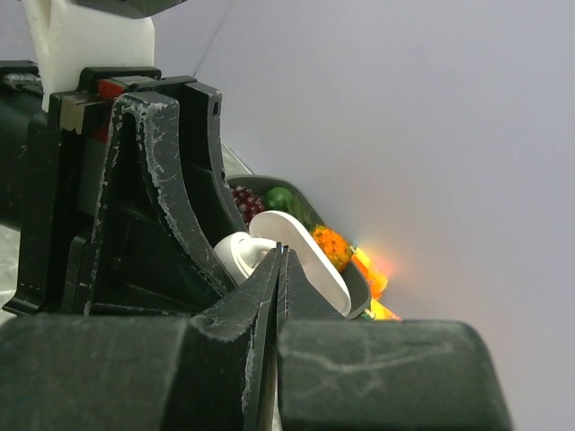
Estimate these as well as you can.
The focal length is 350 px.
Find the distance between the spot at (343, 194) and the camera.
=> 823 mm.
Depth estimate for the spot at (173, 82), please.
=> 135 mm.
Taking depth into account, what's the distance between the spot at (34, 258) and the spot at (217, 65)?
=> 863 mm.
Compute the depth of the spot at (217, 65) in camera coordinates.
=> 884 mm.
